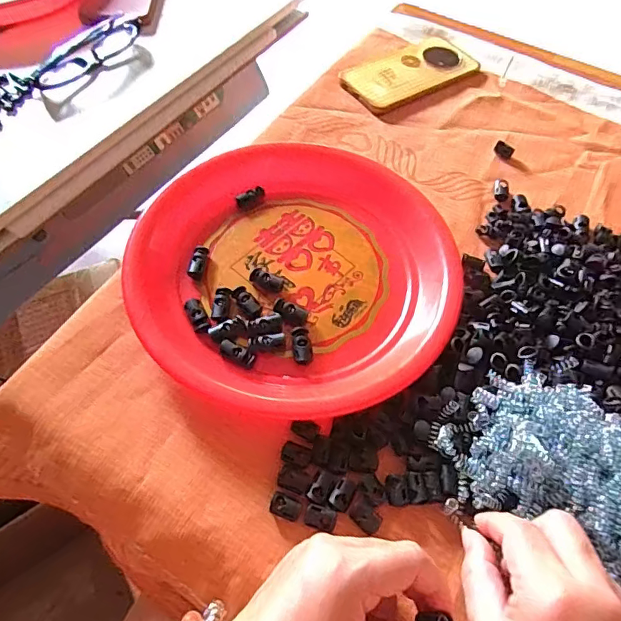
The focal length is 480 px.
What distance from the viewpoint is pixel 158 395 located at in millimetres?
340

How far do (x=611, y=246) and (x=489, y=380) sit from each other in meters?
0.209

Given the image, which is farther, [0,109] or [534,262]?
[0,109]

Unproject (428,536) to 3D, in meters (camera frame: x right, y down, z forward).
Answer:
(0.075, 0.144, 0.306)

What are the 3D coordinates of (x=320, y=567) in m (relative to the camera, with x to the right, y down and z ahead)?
(0.005, 0.128, 0.238)

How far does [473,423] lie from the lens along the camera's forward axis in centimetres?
32.3

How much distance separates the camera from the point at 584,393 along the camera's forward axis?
307mm

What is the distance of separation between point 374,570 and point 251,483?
0.349ft

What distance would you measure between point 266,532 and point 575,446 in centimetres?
19.6

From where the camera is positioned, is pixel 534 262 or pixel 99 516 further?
pixel 534 262

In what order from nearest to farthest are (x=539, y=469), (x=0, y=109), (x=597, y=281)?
(x=539, y=469)
(x=597, y=281)
(x=0, y=109)

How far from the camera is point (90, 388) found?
34.3 centimetres

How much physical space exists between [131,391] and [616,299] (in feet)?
1.199

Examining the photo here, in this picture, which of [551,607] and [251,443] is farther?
[251,443]

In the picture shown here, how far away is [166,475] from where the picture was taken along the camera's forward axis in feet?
1.034

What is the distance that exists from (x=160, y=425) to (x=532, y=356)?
264mm

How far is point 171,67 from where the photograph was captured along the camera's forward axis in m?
0.521

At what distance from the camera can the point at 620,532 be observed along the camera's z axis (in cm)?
26.9

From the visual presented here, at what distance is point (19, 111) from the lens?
46.4 centimetres

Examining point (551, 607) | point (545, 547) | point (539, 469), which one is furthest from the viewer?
point (539, 469)

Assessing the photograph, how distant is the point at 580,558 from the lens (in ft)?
0.768

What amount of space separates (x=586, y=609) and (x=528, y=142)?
1.458 feet

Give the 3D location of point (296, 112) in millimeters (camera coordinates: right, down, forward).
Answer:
(-15, -211, 512)
